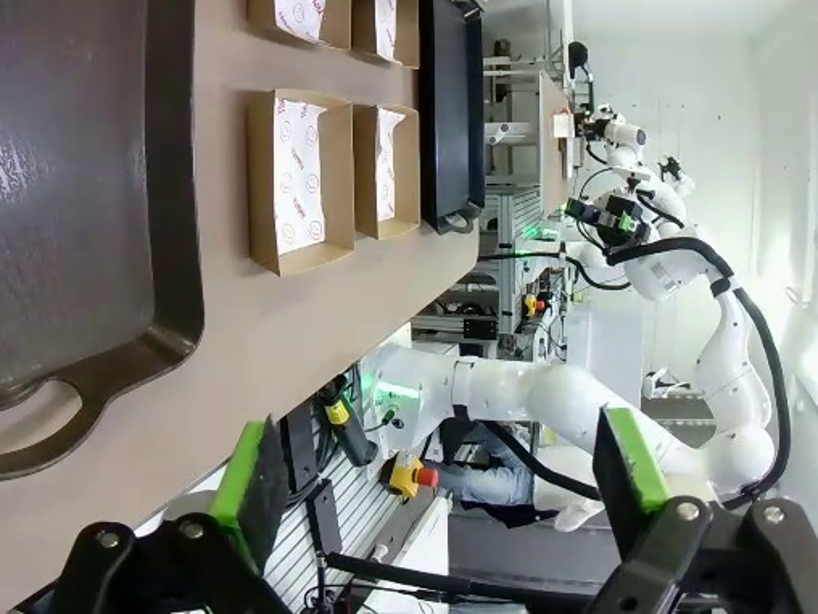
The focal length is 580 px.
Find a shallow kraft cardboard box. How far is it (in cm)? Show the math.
Position in the image: (335, 121)
Edge pixels: (298, 90), (303, 271)
Size in pixels = √((303 − 298)² + (271 − 90)²) = 181 px
True size ≈ 15.9 cm
Distance = focal length × true size ÷ size in pixels = 580 × 15.9 ÷ 181 = 51.0 cm
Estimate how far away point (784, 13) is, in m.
3.584
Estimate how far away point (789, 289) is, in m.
3.586
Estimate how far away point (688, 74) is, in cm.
429.0
